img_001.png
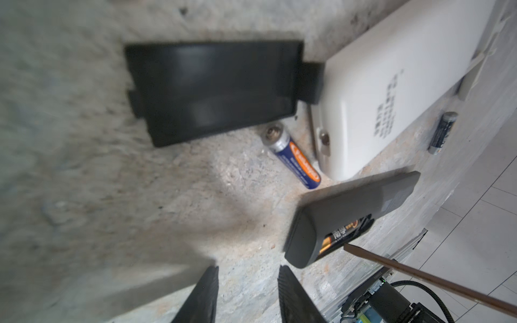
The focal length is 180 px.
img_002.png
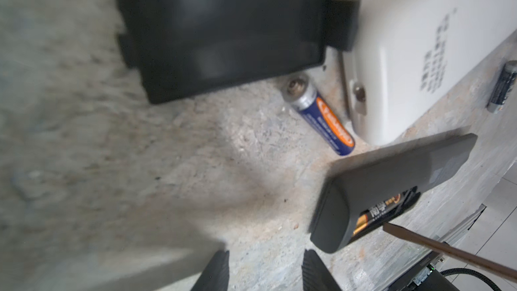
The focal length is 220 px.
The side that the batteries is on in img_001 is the right.
